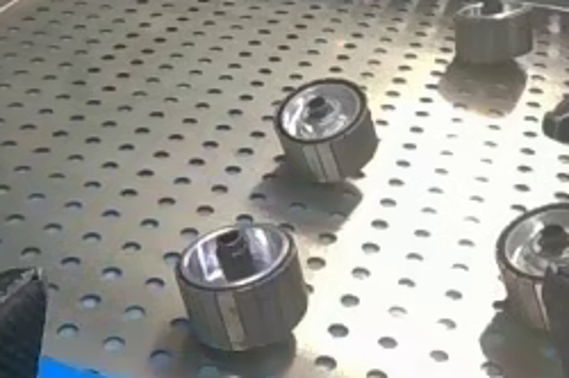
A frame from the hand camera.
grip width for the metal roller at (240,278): 1.4 inches
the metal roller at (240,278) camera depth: 10.3 inches
